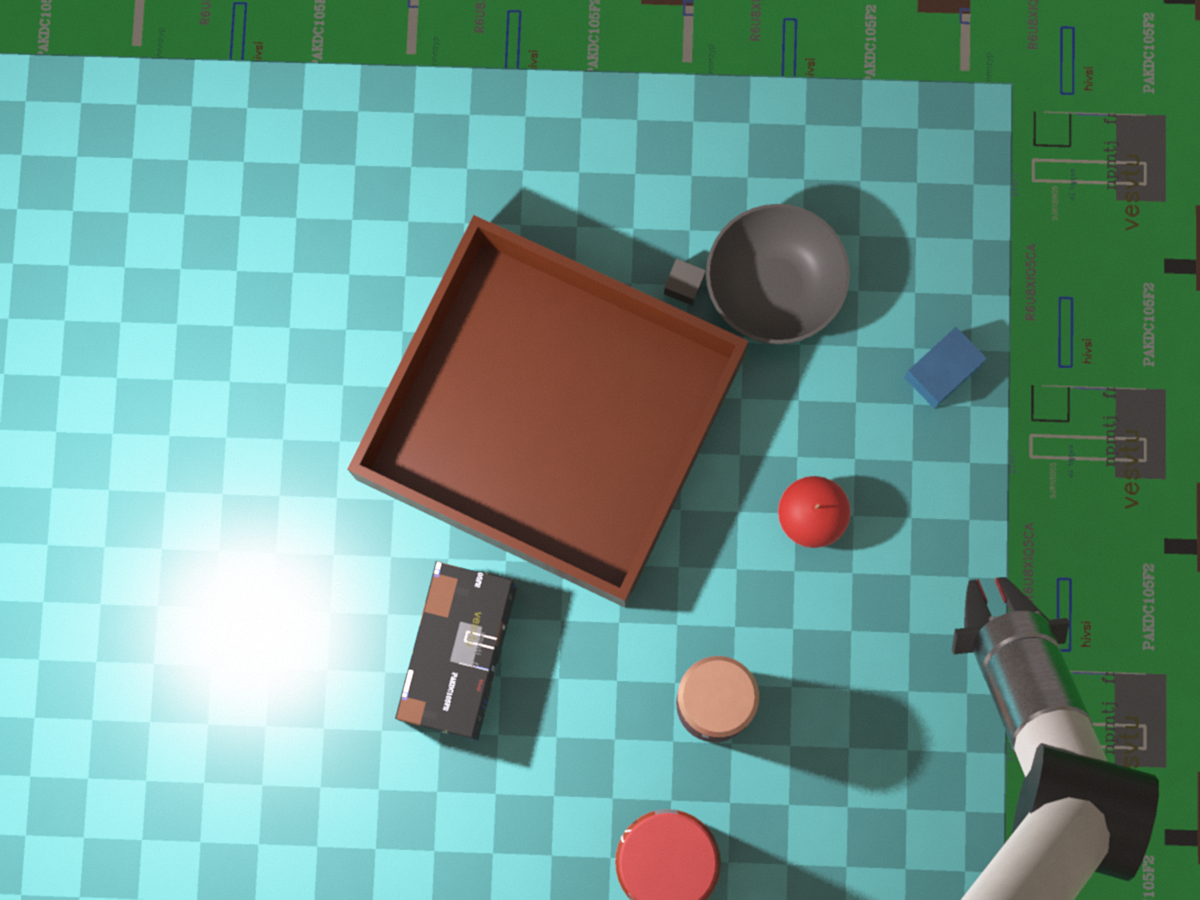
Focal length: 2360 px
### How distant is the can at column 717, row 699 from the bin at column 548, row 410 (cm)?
Around 32 centimeters

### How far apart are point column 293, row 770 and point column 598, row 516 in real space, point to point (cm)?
Around 34 centimeters

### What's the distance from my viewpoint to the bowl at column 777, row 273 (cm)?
Around 209 centimeters

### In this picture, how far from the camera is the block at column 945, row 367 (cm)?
Around 204 centimeters

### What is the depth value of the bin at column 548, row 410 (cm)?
Around 208 centimeters

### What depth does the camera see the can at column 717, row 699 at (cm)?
Around 191 centimeters

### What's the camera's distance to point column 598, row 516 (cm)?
Around 206 centimeters

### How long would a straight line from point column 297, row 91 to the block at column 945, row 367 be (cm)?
Around 63 centimeters

